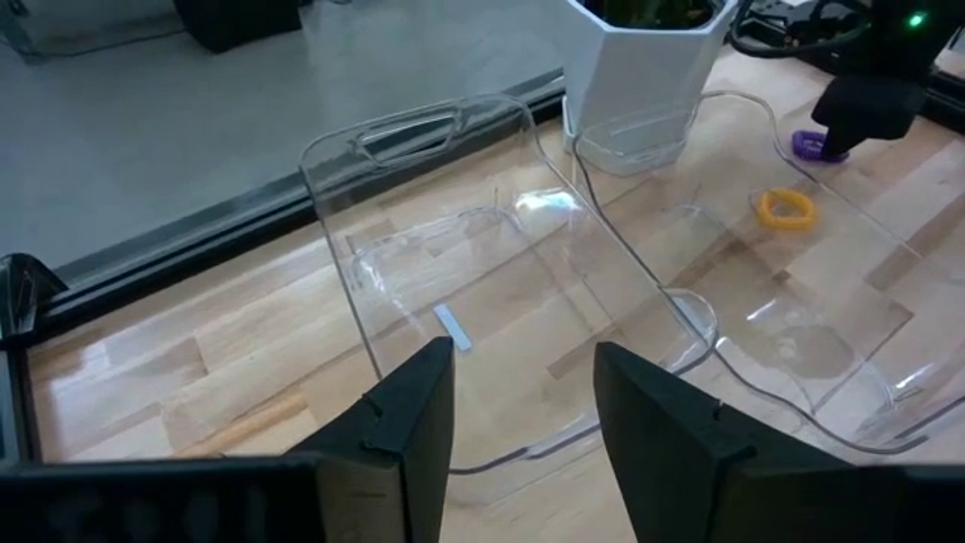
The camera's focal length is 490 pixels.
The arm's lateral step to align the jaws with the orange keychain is 268 millimetres right.
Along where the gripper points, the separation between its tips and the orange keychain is 355 millimetres.
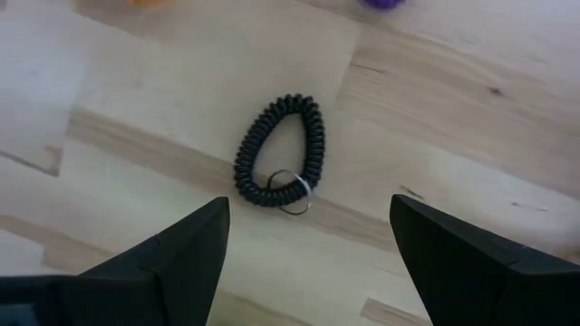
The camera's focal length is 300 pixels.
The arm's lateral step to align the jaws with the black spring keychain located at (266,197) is 21 millimetres left.
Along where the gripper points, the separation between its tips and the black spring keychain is 36 millimetres.
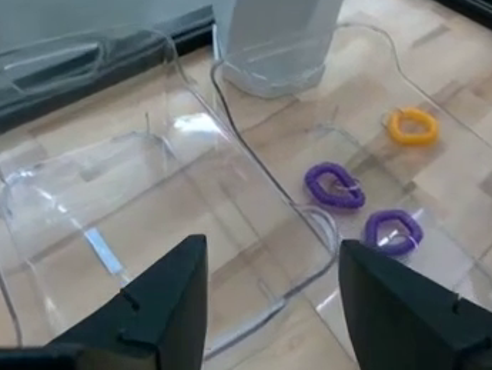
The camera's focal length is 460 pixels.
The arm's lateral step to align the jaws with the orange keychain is 162 millimetres right.
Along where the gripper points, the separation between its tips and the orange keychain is 346 millimetres.
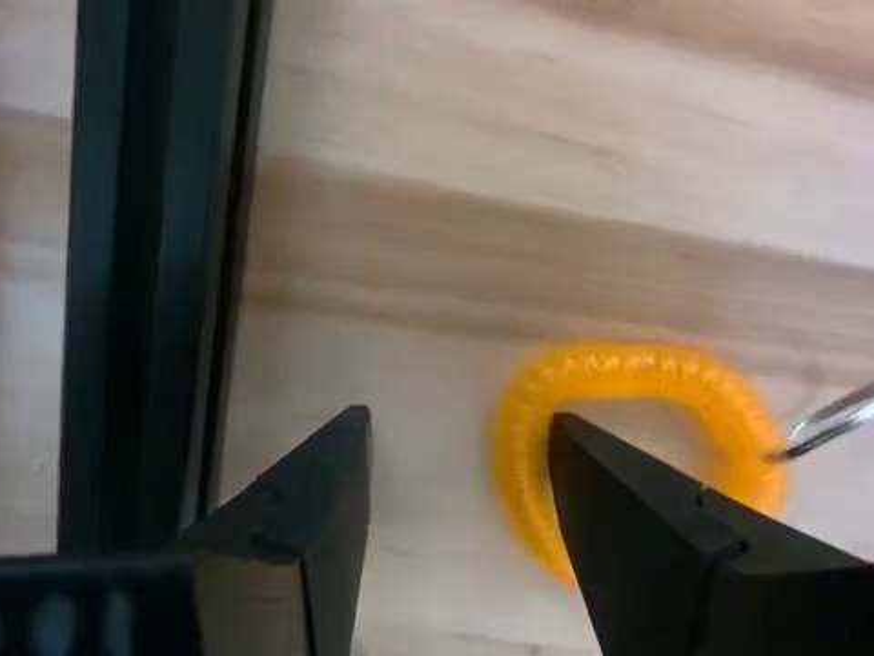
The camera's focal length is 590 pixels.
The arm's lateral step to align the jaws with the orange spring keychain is 32 millimetres right.
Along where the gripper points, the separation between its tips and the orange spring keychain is 6 millimetres.
